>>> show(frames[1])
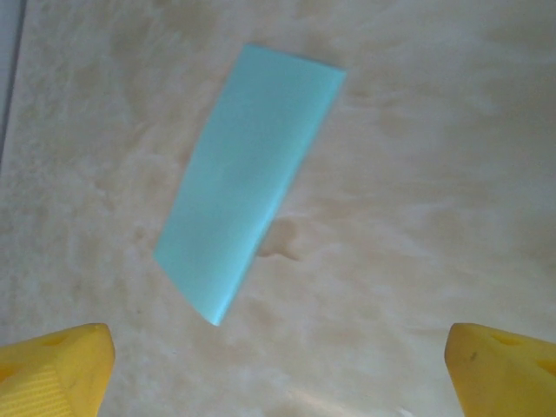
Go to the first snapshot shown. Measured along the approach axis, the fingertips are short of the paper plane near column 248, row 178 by 168 mm.
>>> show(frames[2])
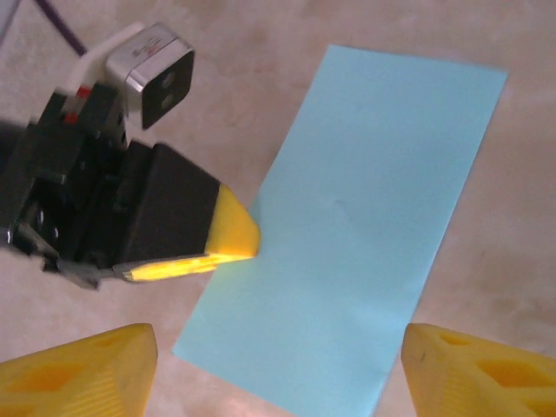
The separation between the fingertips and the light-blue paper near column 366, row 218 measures 109 mm.
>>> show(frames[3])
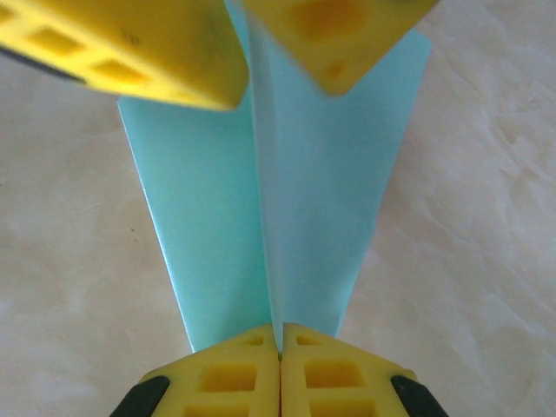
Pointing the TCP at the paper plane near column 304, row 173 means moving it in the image up.
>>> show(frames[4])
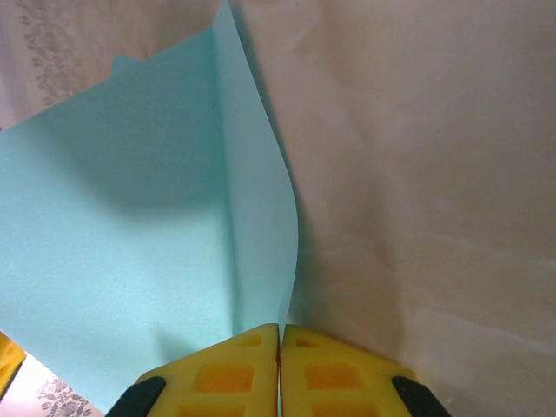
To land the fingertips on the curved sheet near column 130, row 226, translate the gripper 48 mm to the left, 21 mm up and 28 mm forward.
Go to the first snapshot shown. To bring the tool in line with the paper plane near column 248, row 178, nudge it left.
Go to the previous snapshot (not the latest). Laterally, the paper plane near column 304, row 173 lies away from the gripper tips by 9 mm to the right.
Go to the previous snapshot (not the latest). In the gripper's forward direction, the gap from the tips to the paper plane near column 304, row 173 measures 44 mm.
